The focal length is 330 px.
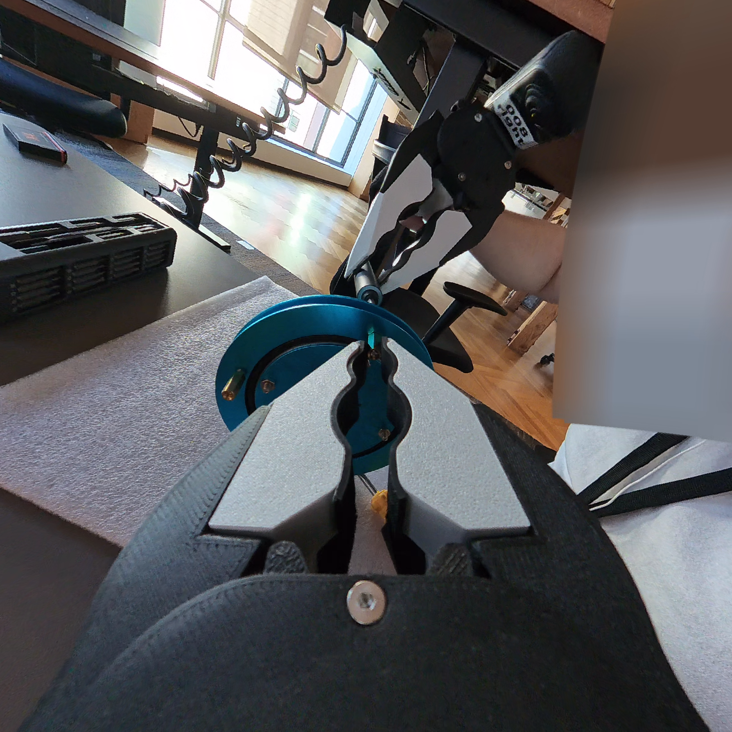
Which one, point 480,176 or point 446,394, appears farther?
point 480,176

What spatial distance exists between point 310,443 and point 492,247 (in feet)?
1.23

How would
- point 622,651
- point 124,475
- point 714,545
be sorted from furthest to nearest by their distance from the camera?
point 714,545 → point 124,475 → point 622,651

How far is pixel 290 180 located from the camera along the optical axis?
15.871 ft

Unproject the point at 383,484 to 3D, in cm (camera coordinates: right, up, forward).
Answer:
(1.4, -8.6, 23.7)

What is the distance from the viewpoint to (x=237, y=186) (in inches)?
131.73

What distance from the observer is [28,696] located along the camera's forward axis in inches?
4.17

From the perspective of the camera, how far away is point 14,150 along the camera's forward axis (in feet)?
1.26

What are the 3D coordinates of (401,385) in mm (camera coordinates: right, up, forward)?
(12, -6, 103)

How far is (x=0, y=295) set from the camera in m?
0.19

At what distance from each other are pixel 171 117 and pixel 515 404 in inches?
167.29

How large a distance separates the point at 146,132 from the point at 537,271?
3669 mm

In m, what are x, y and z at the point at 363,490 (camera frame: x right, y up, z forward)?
(-0.001, -0.085, 0.223)

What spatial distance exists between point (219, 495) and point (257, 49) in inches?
205.03

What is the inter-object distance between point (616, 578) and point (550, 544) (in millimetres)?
11

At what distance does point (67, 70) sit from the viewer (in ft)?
3.33

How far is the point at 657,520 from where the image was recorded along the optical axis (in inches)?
9.02

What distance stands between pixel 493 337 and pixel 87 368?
3.68 metres

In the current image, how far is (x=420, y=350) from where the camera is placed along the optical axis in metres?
0.17

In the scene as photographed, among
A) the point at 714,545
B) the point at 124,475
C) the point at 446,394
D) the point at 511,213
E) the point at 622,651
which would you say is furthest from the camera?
the point at 511,213

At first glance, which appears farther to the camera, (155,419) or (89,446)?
(155,419)

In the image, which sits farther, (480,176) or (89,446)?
(480,176)

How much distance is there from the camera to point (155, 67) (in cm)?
113.6
